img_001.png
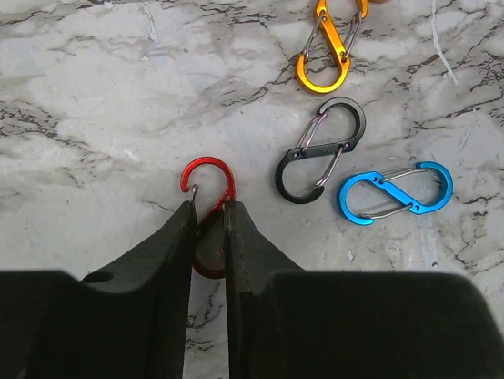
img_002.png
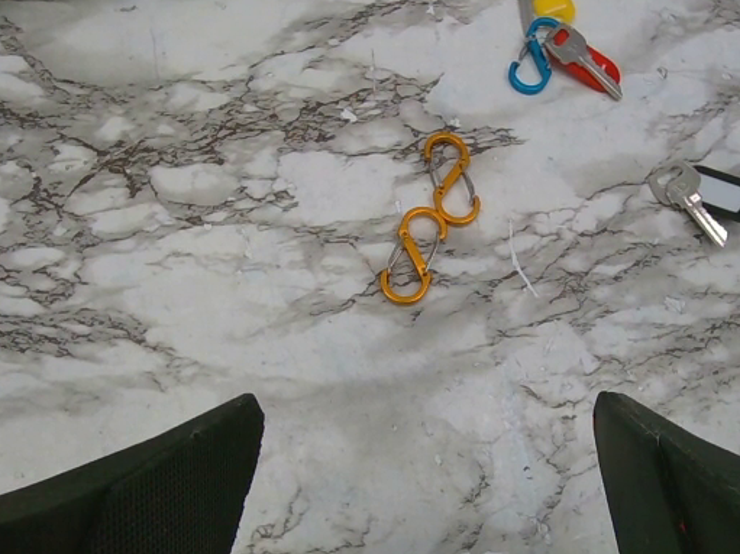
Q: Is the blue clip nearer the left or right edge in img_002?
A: right
